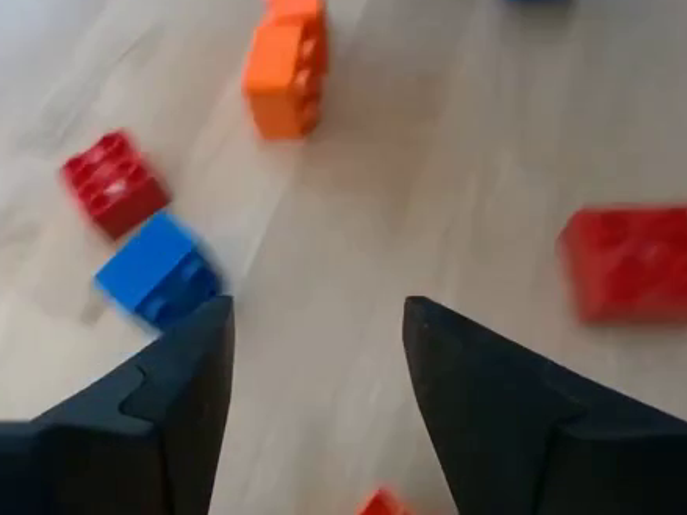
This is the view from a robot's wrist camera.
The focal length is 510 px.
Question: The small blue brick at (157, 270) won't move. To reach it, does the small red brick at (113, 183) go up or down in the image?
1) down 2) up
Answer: 1

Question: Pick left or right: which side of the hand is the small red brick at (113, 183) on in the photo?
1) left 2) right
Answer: 1

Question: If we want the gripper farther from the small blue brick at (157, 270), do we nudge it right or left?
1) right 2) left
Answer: 1

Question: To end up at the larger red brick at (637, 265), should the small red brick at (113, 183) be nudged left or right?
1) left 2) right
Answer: 2

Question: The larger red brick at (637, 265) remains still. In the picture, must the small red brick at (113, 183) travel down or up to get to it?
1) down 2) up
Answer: 1

